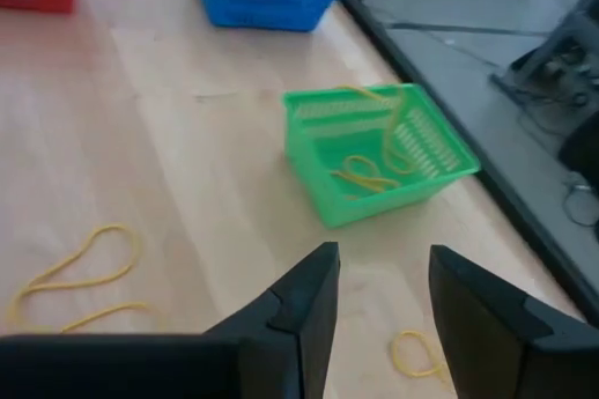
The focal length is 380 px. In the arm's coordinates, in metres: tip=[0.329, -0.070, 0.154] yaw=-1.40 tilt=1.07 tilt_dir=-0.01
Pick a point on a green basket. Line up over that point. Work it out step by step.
Green basket: pixel (340, 120)
Where the gripper would land: (286, 383)
Offset right in the image ≈ 0.022 m
Offset up in the image ≈ 0.220 m
Image right, in the arm's axes = (cos(yaw), sin(yaw)) = (cos(-1.40), sin(-1.40)) = (0.170, -0.985)
Image up, in the arm's axes = (-sin(yaw), cos(yaw)) = (0.985, 0.170)
Move = offset right × image right + offset up × image up = 0.022 × (0.170, -0.985) + 0.220 × (0.985, 0.170) = (0.220, 0.016) m
Target = tip + move = (0.329, -0.070) + (0.220, 0.016) = (0.549, -0.054) m
Length of the move = √(0.220² + 0.016²) = 0.221 m
Lined up to begin with (within 0.02 m)? 0.221 ≥ 0.02, so no
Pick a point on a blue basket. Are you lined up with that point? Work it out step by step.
Blue basket: pixel (283, 6)
Where the gripper would land: (286, 383)
Offset right in the image ≈ -0.051 m
Offset up in the image ≈ 0.367 m
Image right, in the arm's axes = (cos(yaw), sin(yaw)) = (cos(-1.40), sin(-1.40)) = (0.170, -0.985)
Image up, in the arm's axes = (-sin(yaw), cos(yaw)) = (0.985, 0.170)
Move = offset right × image right + offset up × image up = -0.051 × (0.170, -0.985) + 0.367 × (0.985, 0.170) = (0.353, 0.113) m
Target = tip + move = (0.329, -0.070) + (0.353, 0.113) = (0.682, 0.043) m
Length of the move = √(0.353² + 0.113²) = 0.371 m
Lined up (within 0.02 m)? 0.371 ≥ 0.02, so no
